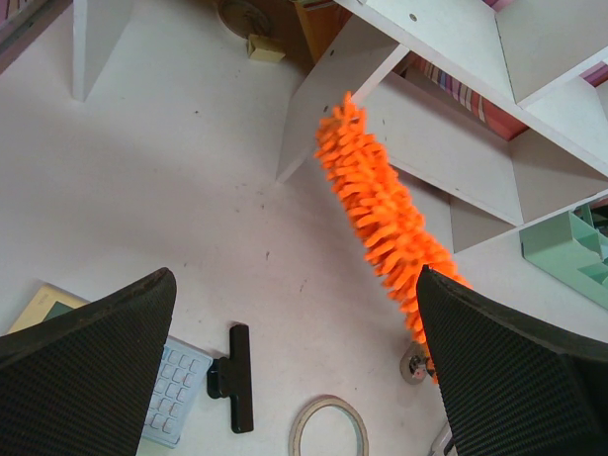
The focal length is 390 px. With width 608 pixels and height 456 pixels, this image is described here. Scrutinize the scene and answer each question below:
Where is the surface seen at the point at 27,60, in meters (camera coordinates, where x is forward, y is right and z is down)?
(0.404, -0.293, -0.177)

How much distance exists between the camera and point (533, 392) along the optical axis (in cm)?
7.5

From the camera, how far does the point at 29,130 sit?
0.378 metres

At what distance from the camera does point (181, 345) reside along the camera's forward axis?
13.99 inches

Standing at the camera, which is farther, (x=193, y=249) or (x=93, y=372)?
(x=193, y=249)

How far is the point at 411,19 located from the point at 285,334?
0.329 m

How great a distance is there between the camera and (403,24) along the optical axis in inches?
12.24

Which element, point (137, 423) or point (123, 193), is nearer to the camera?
point (137, 423)

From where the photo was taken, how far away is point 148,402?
0.123 m

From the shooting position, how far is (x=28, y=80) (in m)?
0.396

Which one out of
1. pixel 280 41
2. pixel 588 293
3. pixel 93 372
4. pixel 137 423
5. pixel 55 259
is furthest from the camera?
pixel 588 293

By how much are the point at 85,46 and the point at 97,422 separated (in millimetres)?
366

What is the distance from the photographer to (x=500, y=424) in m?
0.088

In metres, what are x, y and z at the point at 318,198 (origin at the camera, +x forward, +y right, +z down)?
(0.529, 0.020, -0.040)

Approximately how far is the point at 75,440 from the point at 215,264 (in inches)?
13.38

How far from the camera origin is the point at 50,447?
3.00 inches

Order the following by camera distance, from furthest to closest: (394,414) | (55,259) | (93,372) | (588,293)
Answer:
(588,293) → (394,414) → (55,259) → (93,372)

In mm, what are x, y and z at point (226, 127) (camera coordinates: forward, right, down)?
(500, -100, -130)

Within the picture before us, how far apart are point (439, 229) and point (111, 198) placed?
481mm

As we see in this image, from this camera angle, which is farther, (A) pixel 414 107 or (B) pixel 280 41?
(B) pixel 280 41

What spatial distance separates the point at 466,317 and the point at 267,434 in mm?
334

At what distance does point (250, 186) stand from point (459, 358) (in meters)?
0.399

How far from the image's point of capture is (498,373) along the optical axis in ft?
0.290
